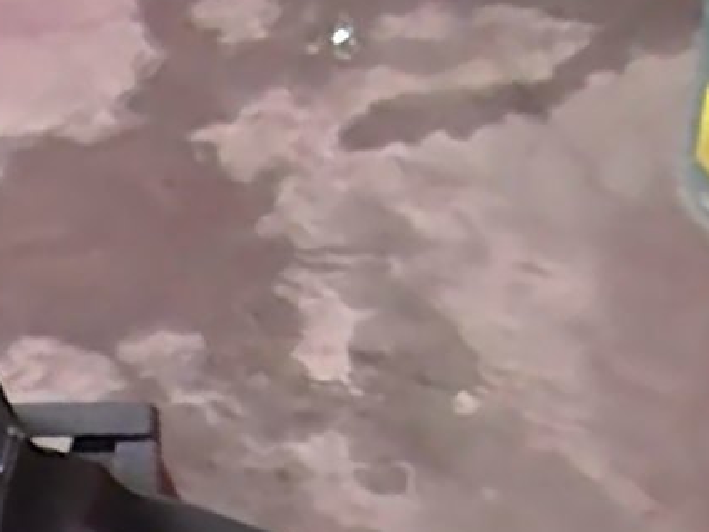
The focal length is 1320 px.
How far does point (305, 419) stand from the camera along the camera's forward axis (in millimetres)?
1251

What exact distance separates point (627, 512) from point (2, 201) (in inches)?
29.40

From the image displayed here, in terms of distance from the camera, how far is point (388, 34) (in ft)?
5.570

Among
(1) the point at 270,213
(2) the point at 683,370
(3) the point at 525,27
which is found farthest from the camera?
(3) the point at 525,27

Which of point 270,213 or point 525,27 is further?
point 525,27

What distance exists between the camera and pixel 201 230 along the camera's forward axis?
1.454 m

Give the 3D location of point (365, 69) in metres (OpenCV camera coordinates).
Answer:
(0.010, -0.239, 1.639)

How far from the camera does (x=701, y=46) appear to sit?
1.439 metres

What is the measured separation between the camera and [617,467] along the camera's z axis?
1223 millimetres

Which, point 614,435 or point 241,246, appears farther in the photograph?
point 241,246

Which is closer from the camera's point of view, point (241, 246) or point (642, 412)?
point (642, 412)

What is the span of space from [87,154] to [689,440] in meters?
0.728

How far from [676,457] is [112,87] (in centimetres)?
78.9

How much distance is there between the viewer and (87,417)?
764 mm

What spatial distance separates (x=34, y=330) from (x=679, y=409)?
0.625 metres

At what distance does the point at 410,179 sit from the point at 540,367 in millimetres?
290

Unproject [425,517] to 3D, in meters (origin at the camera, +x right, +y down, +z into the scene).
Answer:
(0.060, 0.221, 1.172)

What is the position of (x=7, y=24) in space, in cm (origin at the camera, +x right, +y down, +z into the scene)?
(-44.3, -31.1, 165.3)

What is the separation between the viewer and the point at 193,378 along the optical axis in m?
1.283

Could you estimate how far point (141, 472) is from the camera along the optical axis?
29.15 inches

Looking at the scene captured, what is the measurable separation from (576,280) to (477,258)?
0.101 m

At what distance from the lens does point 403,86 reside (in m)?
1.646

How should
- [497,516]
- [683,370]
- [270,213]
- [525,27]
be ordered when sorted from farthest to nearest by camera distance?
[525,27] > [270,213] > [683,370] > [497,516]
